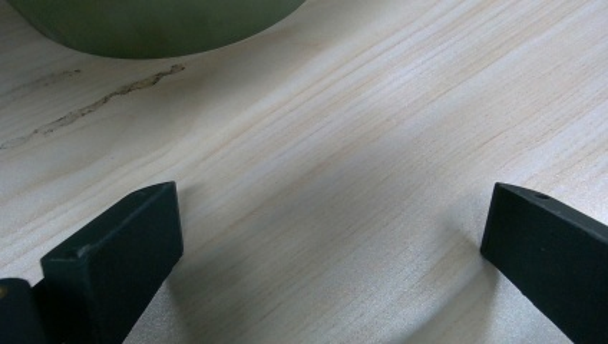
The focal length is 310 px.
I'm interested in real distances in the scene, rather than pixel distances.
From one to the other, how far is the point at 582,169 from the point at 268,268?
4.61 inches

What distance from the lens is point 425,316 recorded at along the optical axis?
0.09 metres

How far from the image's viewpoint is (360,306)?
3.65 inches

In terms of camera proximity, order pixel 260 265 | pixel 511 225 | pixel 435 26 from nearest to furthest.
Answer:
pixel 511 225
pixel 260 265
pixel 435 26

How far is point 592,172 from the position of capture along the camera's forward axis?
11.1 cm

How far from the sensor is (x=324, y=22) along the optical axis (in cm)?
14.5

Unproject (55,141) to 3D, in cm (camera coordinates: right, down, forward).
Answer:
(-9.5, -1.2, 11.7)

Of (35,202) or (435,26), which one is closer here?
(35,202)

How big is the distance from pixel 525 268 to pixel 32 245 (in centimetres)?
14.4

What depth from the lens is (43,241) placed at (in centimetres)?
10.1

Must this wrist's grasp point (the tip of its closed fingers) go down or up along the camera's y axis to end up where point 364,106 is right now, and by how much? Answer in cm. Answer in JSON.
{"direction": "up", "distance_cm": 3.3}

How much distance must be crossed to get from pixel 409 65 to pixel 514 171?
0.194ft

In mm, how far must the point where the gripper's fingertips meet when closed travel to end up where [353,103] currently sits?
38

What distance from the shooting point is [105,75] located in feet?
0.43

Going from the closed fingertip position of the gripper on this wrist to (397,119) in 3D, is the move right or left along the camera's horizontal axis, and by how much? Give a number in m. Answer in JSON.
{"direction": "right", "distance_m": 0.027}

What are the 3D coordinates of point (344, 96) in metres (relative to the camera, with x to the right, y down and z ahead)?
(0.016, -0.031, 0.126)

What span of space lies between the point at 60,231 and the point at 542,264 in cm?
13.9

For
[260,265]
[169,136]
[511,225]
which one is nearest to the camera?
[511,225]

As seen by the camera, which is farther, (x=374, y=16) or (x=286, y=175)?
(x=374, y=16)

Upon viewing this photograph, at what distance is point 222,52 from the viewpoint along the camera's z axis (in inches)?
5.39

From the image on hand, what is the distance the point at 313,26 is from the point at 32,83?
0.12 metres

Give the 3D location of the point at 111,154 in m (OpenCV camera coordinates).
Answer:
(-0.072, -0.007, 0.115)

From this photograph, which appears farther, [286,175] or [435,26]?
[435,26]

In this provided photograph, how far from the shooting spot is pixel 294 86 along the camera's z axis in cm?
12.8

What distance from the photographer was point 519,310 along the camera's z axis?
9.1cm

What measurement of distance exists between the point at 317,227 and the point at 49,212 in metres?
0.09

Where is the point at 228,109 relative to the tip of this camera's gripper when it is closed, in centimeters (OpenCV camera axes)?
(-3.9, -3.2, 1.0)
